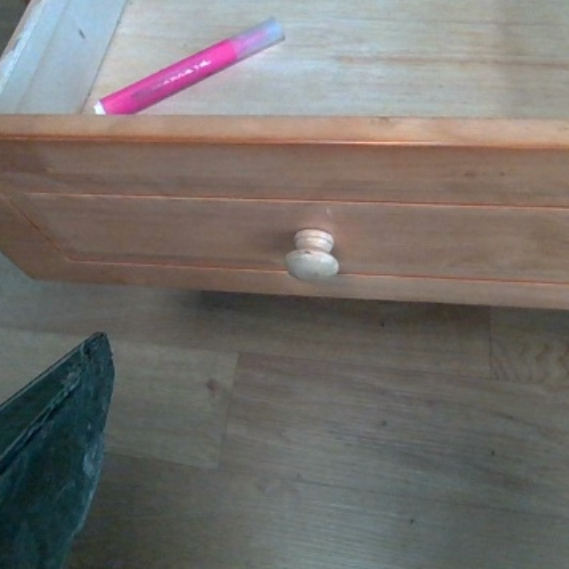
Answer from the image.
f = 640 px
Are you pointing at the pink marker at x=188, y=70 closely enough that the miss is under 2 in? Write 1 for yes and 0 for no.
0

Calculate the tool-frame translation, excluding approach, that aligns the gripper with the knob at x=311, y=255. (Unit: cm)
0.7 left and 9.0 down

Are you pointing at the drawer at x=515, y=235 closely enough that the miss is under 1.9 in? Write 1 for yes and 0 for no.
0

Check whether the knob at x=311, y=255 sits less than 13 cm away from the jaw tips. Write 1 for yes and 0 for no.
0

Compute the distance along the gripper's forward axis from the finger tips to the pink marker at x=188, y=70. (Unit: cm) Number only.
31.0

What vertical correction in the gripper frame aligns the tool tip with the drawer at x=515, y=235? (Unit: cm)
8.0 down

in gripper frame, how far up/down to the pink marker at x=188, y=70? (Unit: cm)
5.5 down

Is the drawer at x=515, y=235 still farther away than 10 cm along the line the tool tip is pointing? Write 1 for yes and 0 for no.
1

